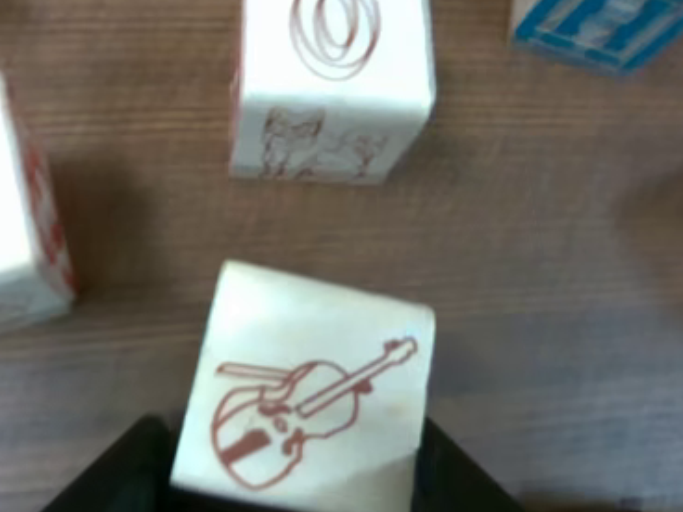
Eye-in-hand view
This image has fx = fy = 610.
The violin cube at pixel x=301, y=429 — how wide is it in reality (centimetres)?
Close to 3.2 centimetres.
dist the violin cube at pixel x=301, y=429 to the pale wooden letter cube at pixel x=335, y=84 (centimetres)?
approx 5.2 centimetres
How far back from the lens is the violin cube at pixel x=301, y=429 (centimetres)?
Roughly 8.2 centimetres.
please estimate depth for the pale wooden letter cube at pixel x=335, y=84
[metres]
Approximately 0.094 metres.
